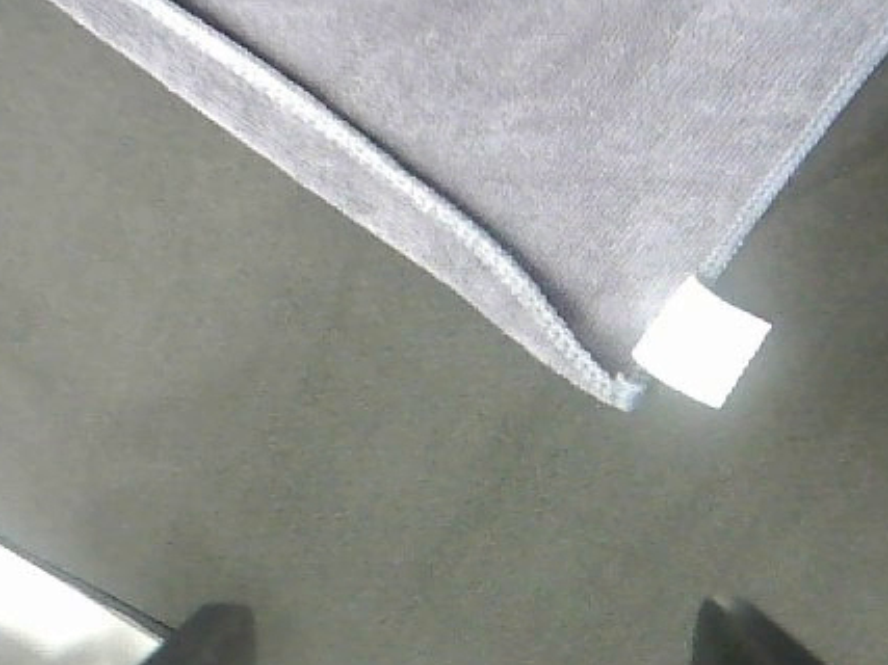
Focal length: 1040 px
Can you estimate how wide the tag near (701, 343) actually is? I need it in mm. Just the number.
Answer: 26
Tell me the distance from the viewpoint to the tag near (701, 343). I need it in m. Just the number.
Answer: 0.267
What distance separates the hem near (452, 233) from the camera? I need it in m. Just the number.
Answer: 0.273
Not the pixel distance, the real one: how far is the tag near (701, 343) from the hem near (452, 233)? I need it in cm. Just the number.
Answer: 7.1
